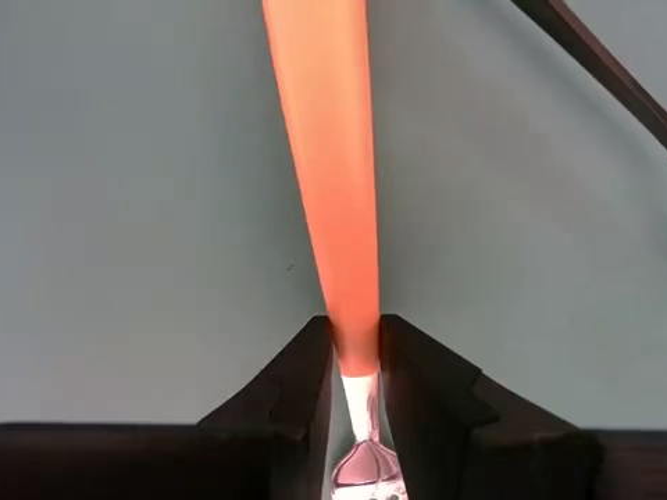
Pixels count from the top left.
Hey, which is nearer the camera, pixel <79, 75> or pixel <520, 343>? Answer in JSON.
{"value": "pixel <79, 75>"}
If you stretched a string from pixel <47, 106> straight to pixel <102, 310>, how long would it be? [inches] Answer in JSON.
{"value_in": 2.0}
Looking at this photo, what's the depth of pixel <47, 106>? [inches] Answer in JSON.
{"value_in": 3.7}
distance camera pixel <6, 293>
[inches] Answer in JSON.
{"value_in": 4.2}
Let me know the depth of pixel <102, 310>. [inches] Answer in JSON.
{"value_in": 4.4}
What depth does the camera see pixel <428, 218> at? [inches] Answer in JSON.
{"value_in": 4.4}
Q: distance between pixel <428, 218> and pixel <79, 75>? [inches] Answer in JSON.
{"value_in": 3.3}
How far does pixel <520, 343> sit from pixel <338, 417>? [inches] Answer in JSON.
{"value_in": 2.1}
